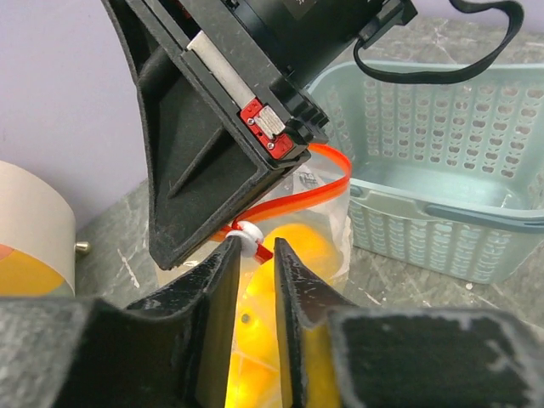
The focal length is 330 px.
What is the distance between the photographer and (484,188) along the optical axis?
44.2 centimetres

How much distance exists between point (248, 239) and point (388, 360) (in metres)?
0.118

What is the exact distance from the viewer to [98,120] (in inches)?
22.75

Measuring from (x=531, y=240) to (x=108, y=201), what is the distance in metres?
0.673

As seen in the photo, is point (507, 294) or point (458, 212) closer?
point (458, 212)

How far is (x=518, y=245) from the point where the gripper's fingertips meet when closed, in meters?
0.250

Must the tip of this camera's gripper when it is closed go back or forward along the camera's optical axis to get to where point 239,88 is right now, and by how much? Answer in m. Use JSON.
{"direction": "back", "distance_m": 0.044}

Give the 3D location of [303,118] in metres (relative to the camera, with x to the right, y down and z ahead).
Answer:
(0.012, -0.031, 0.118)

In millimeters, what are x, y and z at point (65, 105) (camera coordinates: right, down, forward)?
(-334, -164, 536)

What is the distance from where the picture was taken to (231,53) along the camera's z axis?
10.2 cm

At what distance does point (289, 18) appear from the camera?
4.26 inches

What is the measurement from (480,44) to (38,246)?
0.824 meters

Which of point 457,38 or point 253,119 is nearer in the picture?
point 253,119

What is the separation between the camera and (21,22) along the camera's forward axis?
45.3 centimetres

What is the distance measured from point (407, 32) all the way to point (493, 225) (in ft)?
2.097

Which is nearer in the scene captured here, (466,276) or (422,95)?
(466,276)

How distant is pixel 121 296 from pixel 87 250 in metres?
0.135

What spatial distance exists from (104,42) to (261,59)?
546 millimetres

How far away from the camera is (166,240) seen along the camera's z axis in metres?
0.152

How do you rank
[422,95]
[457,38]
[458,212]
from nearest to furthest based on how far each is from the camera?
[458,212] → [422,95] → [457,38]

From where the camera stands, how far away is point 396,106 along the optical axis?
435 millimetres

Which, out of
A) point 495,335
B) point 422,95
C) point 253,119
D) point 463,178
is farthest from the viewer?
point 463,178

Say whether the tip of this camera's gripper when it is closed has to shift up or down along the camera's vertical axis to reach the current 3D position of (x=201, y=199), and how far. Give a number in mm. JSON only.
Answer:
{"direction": "up", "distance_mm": 22}

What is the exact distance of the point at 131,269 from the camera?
550 mm

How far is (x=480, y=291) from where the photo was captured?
0.376 meters

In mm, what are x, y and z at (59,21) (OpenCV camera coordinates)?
(-307, -268, 478)

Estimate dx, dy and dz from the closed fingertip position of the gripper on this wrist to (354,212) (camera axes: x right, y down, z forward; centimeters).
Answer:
(8.8, -1.2, 21.1)
